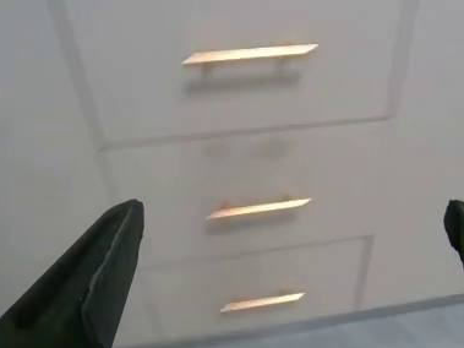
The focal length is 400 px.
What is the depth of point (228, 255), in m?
0.688
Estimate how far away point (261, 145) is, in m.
0.564
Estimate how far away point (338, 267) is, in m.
0.761
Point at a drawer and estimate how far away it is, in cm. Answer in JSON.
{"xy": [162, 98], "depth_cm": 49.9}
